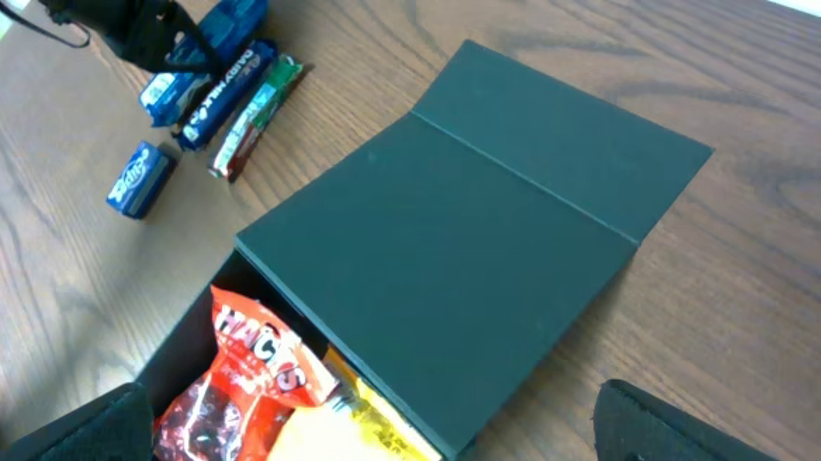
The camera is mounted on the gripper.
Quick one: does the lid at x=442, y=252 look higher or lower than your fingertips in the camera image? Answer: In the camera image, the lid at x=442, y=252 appears higher than the fingertips.
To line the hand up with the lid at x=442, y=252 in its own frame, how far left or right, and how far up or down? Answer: Move the gripper 49 mm right and 58 mm down.
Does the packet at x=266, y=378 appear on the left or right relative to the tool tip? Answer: Left, no doubt.
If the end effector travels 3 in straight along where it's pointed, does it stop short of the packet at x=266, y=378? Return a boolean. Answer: True
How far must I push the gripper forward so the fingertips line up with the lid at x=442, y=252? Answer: 210 mm in the pointing direction.
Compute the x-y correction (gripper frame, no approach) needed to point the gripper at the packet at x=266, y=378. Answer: You'd move 70 mm left and 137 mm down.
